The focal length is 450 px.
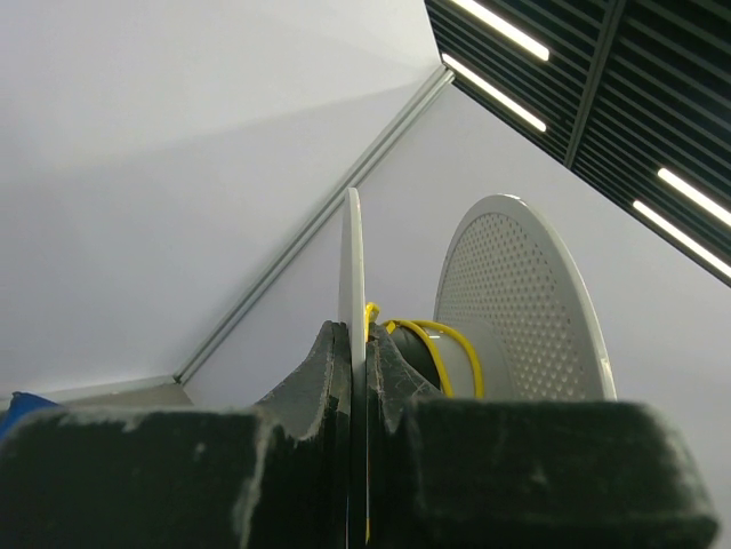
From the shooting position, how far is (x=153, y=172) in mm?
626

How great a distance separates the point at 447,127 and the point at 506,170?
16.1 centimetres

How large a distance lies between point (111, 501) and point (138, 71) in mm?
599

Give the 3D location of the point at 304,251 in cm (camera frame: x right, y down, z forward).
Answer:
(-14.4, -6.0, 103.9)

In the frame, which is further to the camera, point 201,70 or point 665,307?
point 665,307

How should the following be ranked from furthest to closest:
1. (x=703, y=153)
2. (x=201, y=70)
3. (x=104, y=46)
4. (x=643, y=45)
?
(x=703, y=153) → (x=643, y=45) → (x=201, y=70) → (x=104, y=46)

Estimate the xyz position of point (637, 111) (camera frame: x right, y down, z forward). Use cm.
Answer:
(158.5, -96.5, 259.1)

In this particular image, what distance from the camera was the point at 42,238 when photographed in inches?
22.47

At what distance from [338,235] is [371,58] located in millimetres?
376

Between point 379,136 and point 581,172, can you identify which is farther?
point 581,172

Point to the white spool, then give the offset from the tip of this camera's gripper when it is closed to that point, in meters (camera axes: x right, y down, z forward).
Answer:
(514, 309), offset (0.061, -0.006, 0.024)

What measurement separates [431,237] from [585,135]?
2797mm

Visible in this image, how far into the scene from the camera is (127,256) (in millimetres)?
701

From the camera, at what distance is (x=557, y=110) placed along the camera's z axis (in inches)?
124.38

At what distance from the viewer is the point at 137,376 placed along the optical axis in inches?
38.18

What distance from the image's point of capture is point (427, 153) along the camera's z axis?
97.4cm

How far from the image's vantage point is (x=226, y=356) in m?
1.07

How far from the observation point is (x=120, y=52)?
0.48m
